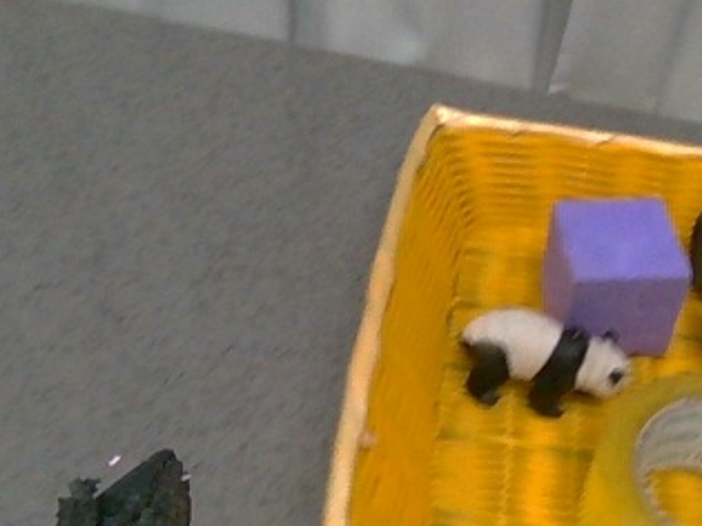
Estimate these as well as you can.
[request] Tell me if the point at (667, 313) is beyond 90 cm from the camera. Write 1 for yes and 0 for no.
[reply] 0
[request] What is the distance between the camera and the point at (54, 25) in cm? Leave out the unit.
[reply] 68.3
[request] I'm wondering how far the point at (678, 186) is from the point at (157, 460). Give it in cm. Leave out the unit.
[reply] 45.6
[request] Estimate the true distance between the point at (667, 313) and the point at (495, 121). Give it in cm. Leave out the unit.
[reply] 15.4
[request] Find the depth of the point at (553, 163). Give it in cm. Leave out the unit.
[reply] 50.4
